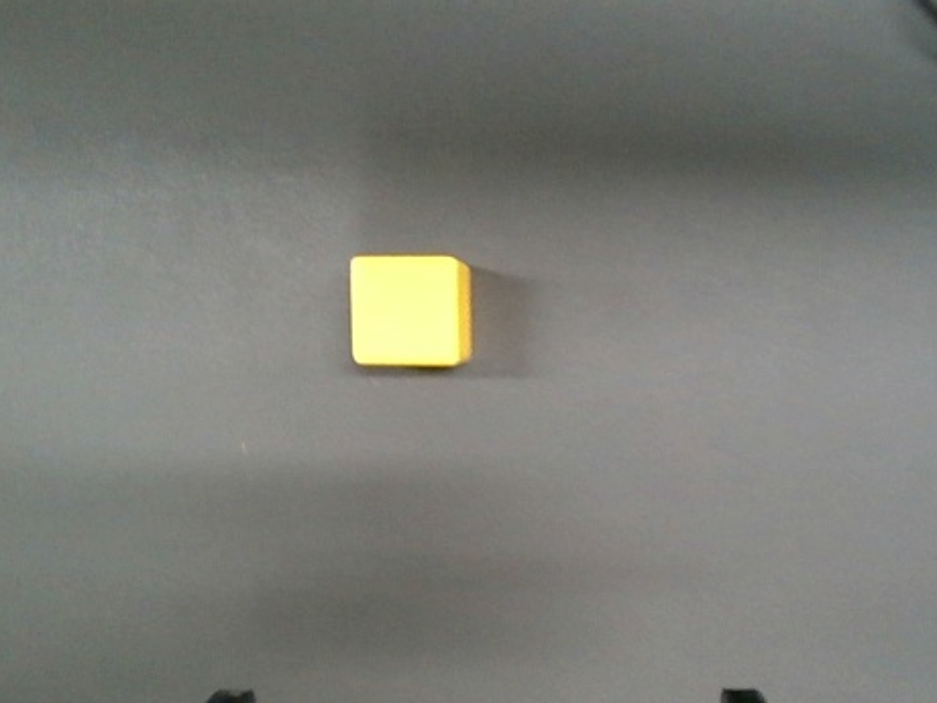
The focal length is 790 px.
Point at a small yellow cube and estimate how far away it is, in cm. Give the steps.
Location: (408, 298)
Endpoints: (411, 257), (411, 365)
Span in pixels = 365 - 257 = 108 px
Actual span ≈ 4.9 cm
Depth = focal length × actual span / span in pixels = 790 × 4.9 / 108 = 35.8 cm
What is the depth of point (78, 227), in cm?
41.8
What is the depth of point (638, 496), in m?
0.43
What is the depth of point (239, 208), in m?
0.41
